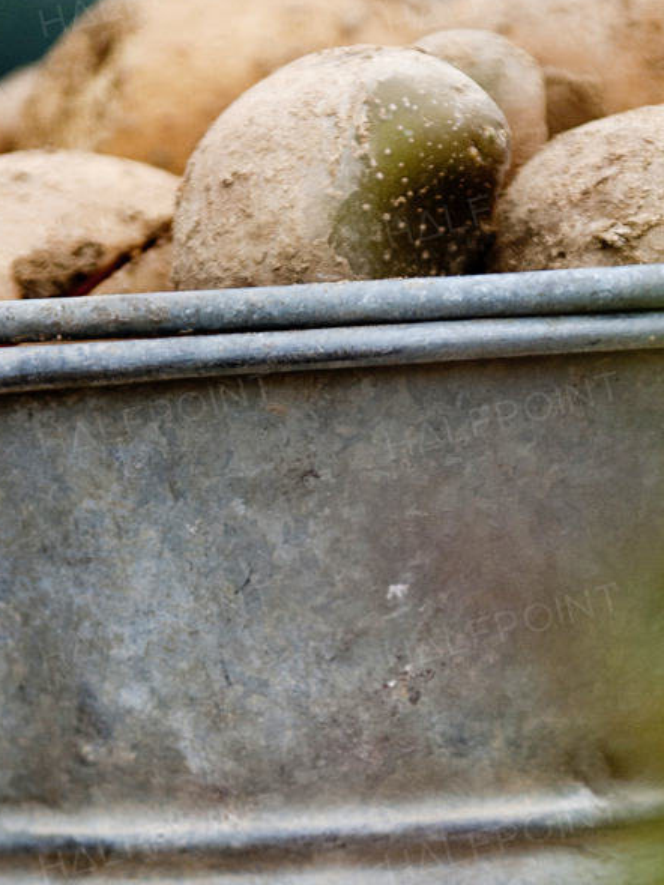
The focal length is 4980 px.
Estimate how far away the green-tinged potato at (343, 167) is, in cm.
73.6
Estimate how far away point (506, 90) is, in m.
0.776
